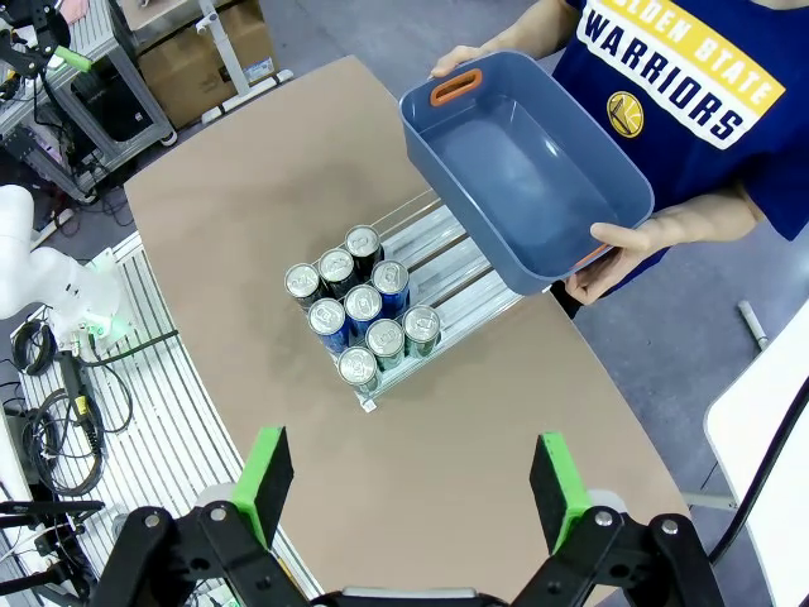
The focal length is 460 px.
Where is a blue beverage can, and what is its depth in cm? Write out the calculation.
Pixel: (392, 278)
Endpoints: (377, 289), (408, 289)
Apparent size = 408 - 377 = 31 px
True size ≈ 4.4 cm
Distance = focal length * true size / apparent size = 460 * 4.4 / 31 = 65.3 cm
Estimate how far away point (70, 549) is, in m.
0.74
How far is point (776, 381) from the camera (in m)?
0.72
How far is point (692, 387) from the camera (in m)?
1.60
